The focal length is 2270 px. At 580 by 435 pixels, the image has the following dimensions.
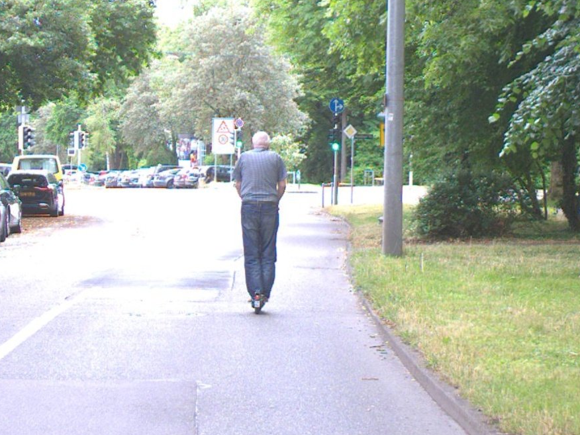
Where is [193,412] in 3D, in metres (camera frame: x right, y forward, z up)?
(-0.62, 14.44, -1.23)

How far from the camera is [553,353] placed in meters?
17.5

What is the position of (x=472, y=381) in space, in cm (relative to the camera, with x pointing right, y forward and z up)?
(122, 1533, -110)

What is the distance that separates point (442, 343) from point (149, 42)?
50.8 meters

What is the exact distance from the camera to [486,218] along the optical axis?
4617 cm

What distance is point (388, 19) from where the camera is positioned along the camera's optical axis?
40679 millimetres

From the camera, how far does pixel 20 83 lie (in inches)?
2369

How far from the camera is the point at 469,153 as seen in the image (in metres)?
51.7

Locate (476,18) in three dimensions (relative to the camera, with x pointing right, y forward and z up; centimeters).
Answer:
(299, 3663, 318)

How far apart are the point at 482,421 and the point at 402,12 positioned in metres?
27.5

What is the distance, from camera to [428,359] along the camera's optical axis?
1788 cm

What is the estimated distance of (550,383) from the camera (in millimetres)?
15231

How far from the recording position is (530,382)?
50.0ft

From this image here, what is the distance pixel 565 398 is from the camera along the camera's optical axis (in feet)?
45.8

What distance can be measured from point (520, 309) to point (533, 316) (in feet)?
4.10
